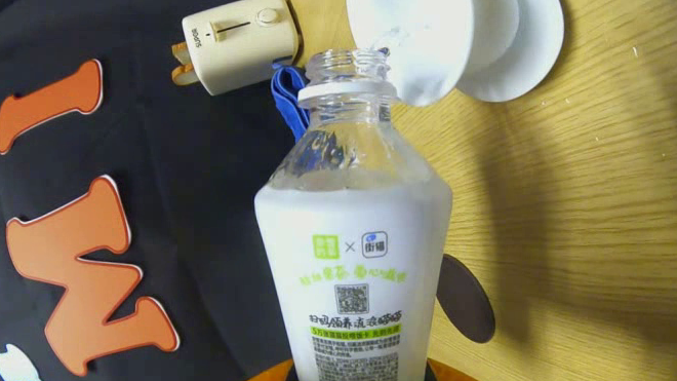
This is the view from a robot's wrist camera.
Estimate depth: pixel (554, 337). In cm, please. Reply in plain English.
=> In this image, the depth of pixel (554, 337) is roughly 16.3 cm.
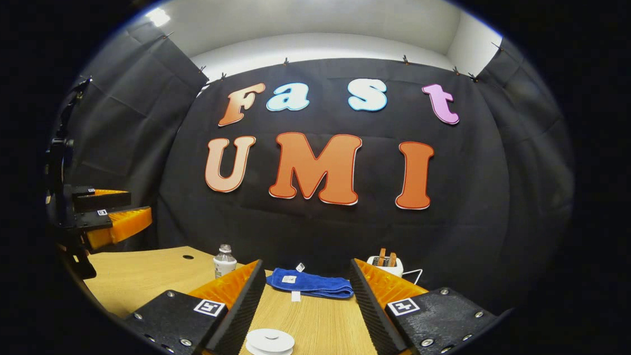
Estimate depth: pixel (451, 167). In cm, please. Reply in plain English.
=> In this image, the depth of pixel (451, 167) is roughly 59.4 cm.
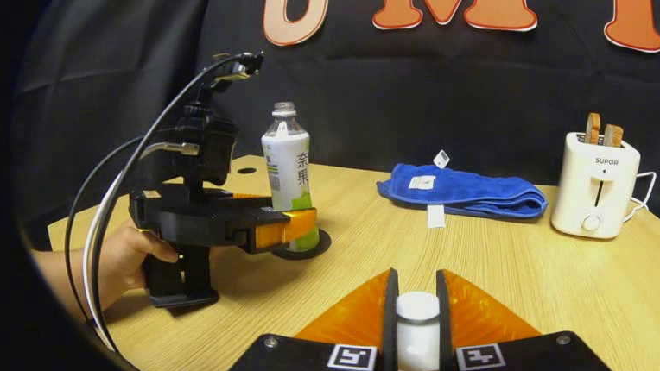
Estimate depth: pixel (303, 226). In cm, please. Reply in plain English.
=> In this image, the depth of pixel (303, 226) is roughly 32.4 cm.
